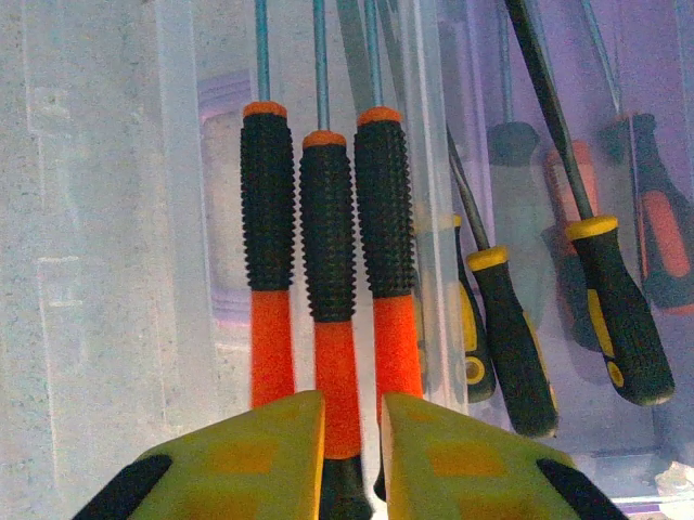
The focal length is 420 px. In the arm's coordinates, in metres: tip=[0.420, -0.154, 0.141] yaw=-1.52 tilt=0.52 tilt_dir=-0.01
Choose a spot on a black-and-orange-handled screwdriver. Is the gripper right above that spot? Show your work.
Black-and-orange-handled screwdriver: at (326, 199)
Where the gripper would land: (346, 337)
Offset right in the image ≈ -0.006 m
Offset up in the image ≈ 0.048 m
Image right, in the arm's axes = (cos(yaw), sin(yaw)) = (cos(-1.52), sin(-1.52)) = (0.051, -0.999)
Image up, in the arm's axes = (-sin(yaw), cos(yaw)) = (0.999, 0.051)
Move = offset right * image right + offset up * image up = -0.006 * (0.051, -0.999) + 0.048 * (0.999, 0.051) = (0.048, 0.008) m
Target = tip + move = (0.420, -0.154) + (0.048, 0.008) = (0.468, -0.146) m
Distance to move = sqrt(0.048^2 + 0.008^2) = 0.049 m
Lined up (within 0.02 m)? 0.049 >= 0.02, so no
